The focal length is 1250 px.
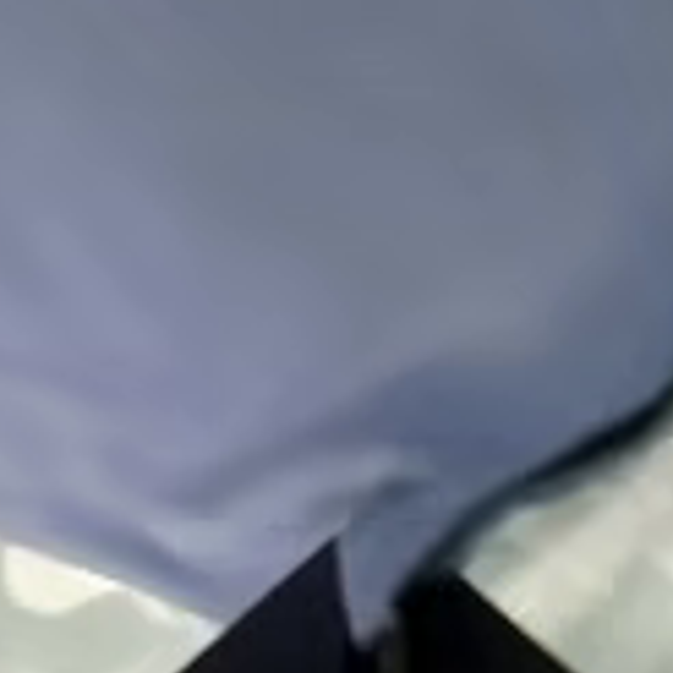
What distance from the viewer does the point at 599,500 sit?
0.19m

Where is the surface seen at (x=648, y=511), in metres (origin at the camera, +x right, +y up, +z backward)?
(0.046, -0.026, -0.183)

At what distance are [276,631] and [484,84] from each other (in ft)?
0.24

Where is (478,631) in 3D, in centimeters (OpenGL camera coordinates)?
(1.7, -3.6, -15.2)

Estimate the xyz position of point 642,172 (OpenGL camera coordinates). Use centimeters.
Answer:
(3.7, 2.0, -15.2)

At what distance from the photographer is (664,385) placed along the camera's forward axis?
16.8 centimetres

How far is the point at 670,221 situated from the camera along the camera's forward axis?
15.4 cm

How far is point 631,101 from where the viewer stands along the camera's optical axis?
0.15 m

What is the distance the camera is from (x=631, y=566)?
0.19 meters

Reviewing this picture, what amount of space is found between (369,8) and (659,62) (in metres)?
0.04

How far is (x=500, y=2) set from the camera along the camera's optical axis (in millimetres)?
151

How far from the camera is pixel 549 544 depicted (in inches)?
7.93

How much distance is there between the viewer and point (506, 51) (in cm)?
15.5

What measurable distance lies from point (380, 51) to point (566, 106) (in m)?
0.03

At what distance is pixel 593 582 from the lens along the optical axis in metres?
0.20

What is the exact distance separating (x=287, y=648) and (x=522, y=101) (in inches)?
2.88
